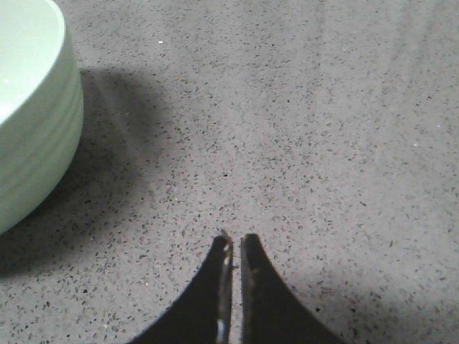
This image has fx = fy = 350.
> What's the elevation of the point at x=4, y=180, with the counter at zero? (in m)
0.070
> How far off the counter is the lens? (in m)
0.190
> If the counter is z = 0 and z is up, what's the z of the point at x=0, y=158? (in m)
0.082
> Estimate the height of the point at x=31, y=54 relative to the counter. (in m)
0.053
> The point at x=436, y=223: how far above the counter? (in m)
0.000
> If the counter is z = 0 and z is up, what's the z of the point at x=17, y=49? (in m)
0.055
